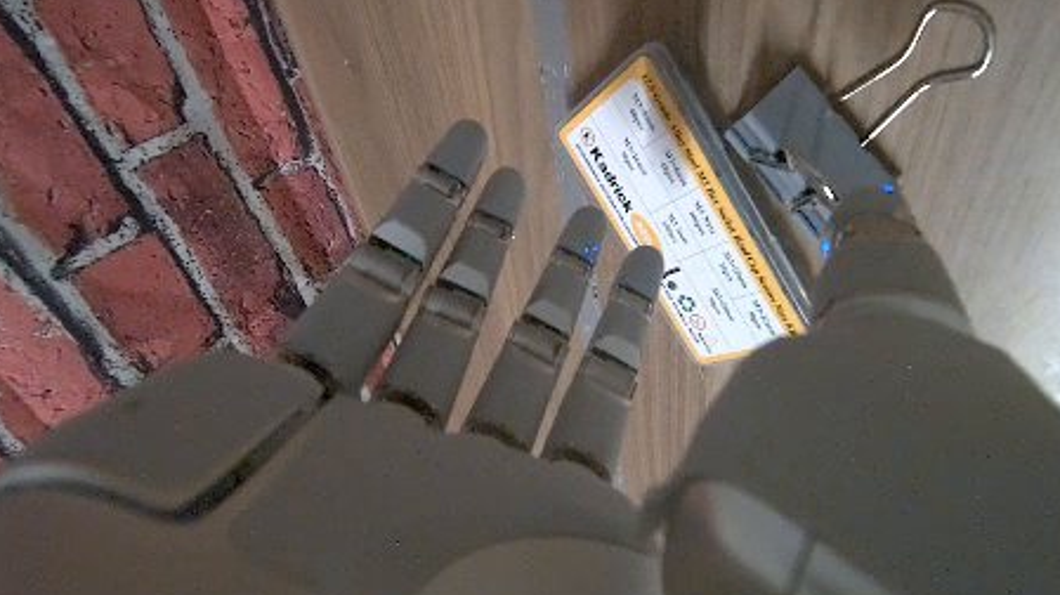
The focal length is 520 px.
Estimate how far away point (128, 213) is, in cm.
34.9
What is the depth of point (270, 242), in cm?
43.7
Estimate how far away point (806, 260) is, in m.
0.203
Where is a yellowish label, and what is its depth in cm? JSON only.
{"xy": [626, 140], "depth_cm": 21.7}
